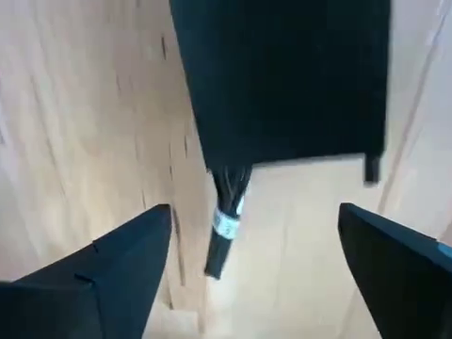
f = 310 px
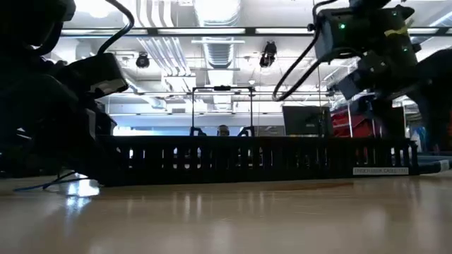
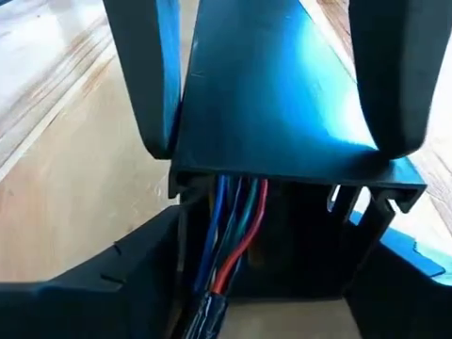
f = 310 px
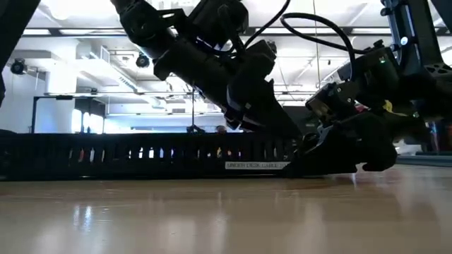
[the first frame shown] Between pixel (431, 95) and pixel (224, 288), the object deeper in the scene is pixel (224, 288).
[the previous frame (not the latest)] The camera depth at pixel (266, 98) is 3 in.
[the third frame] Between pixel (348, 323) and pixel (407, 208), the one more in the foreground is pixel (407, 208).
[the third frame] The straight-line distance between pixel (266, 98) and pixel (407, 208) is 2 in.
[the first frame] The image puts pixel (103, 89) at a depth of 5 in.
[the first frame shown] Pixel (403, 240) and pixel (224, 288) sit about 5 in from each other.
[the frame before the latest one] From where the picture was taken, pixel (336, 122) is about 3 in away.
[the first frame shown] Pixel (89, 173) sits 6 in from the camera.
